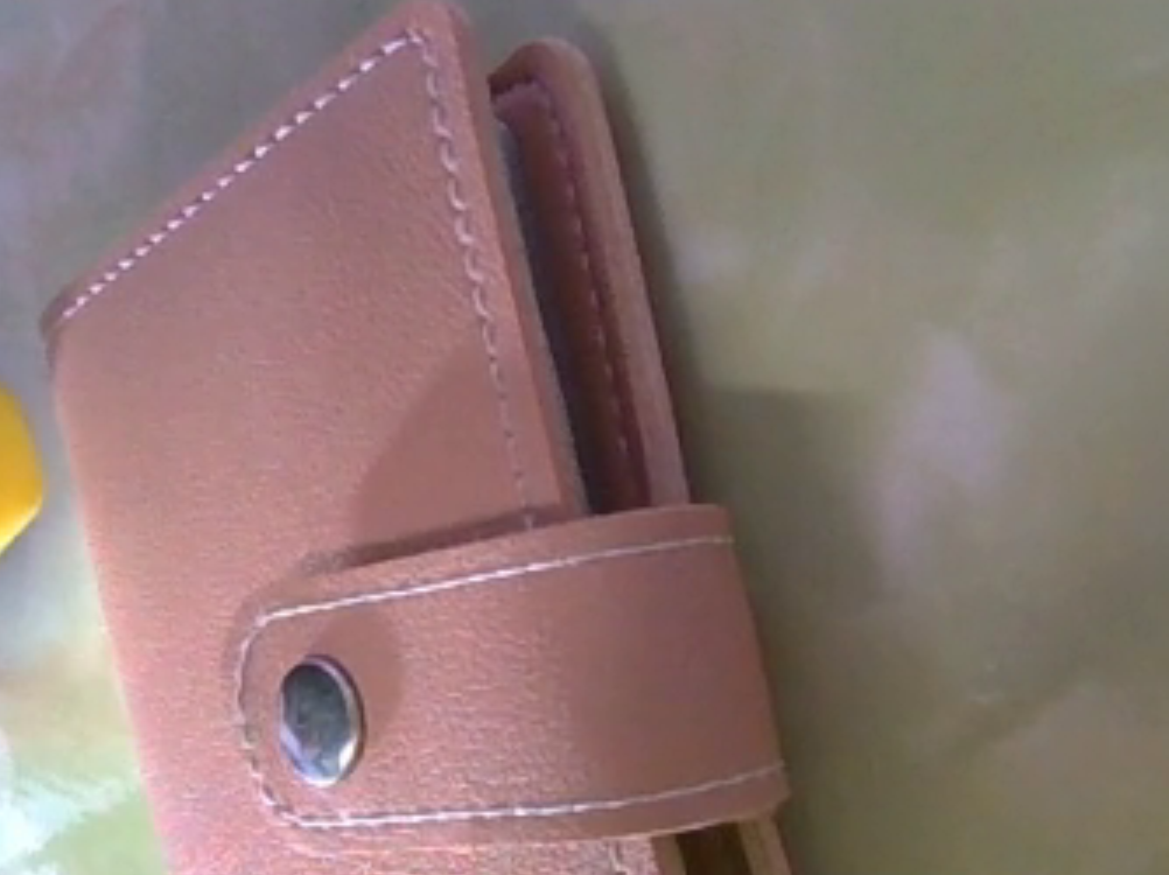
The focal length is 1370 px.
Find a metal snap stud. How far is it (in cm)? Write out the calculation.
Position in the image: (323, 719)
Endpoints: (322, 659), (322, 785)
Apparent size = 785 - 659 = 126 px
Physical size ≈ 1.0 cm
Distance = focal length × physical size / apparent size = 1370 × 1.0 / 126 = 10.9 cm
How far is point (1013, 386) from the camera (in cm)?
9.1
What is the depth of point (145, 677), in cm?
13.6
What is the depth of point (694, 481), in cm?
11.0
